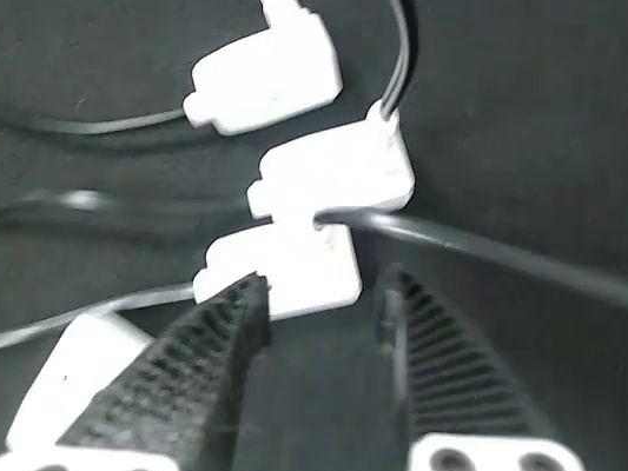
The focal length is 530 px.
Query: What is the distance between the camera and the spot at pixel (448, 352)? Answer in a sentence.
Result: The distance from the camera to the spot at pixel (448, 352) is 0.10 meters.
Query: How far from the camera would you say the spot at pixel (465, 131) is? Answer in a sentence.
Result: The spot at pixel (465, 131) lies at roughly 0.20 meters from the camera.
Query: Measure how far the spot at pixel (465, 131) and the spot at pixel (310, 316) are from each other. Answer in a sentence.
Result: The distance from the spot at pixel (465, 131) to the spot at pixel (310, 316) is 0.09 meters.
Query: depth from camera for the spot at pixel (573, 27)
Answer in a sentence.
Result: The estimated depth of the spot at pixel (573, 27) from the camera is 0.20 meters.
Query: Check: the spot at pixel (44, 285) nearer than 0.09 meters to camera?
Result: nope
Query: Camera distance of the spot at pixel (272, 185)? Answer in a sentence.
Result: The spot at pixel (272, 185) has a depth from the camera of 0.18 meters.
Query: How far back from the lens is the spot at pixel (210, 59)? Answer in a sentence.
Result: The spot at pixel (210, 59) has a depth from the camera of 0.19 meters.
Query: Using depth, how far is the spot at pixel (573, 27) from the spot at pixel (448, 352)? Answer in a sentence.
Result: The direct distance between the spot at pixel (573, 27) and the spot at pixel (448, 352) works out to 0.16 meters.
